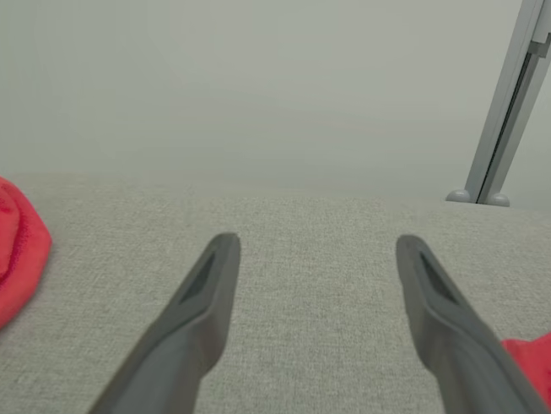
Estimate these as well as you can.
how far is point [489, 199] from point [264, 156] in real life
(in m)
0.398 m
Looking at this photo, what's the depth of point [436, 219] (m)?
0.351 m
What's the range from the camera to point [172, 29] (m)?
0.621 m
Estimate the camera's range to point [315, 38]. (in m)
0.595 m
